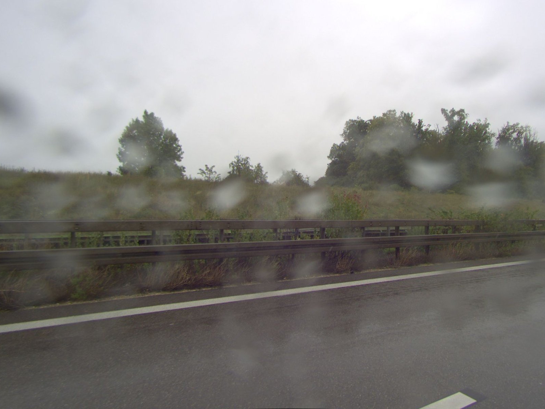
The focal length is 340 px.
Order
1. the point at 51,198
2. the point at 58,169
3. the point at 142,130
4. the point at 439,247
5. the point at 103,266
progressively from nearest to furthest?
the point at 103,266 < the point at 439,247 < the point at 51,198 < the point at 58,169 < the point at 142,130

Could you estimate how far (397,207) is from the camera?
45785 mm

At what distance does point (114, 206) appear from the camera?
2912cm

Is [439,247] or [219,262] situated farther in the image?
[439,247]

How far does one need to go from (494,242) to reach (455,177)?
68638mm

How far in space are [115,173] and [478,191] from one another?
7071 cm

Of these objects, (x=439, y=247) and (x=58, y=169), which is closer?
(x=439, y=247)

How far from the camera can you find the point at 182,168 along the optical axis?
195 ft

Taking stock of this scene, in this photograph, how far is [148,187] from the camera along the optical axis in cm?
3348

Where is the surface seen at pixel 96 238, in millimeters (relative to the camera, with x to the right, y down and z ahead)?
(-3999, 738, 7922)

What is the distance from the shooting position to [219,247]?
6828mm

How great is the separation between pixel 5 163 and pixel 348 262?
35.3m

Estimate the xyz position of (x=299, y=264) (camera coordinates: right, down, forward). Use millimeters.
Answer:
(629, 1334, 7721)

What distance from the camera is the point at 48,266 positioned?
6.07 metres

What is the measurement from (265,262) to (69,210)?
992 inches

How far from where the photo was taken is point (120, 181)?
112ft

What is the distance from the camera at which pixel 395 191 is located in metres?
53.1

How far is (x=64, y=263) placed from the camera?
5.62 m

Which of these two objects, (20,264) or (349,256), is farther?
(349,256)

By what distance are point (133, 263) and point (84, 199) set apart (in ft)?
84.6

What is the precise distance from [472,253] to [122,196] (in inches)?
1146

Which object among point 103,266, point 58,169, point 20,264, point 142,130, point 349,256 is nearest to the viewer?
point 20,264

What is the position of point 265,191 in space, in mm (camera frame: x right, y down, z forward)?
(-725, -1507, 40381)
